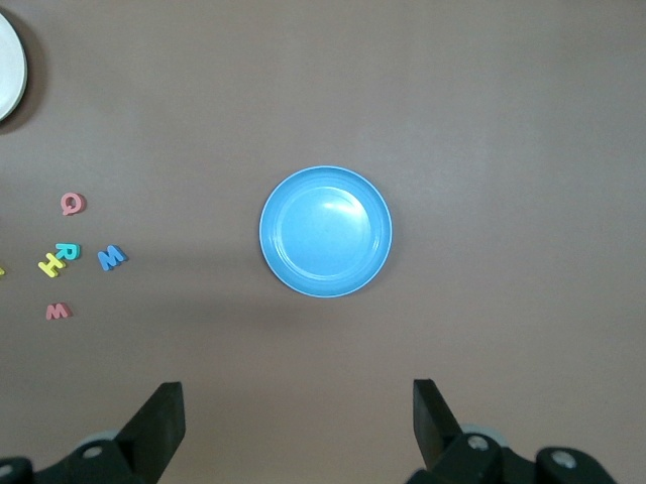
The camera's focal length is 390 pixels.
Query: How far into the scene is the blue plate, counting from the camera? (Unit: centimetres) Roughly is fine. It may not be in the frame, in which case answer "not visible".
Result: approx. 60 centimeters
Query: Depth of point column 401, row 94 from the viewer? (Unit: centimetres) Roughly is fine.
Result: approx. 58 centimeters
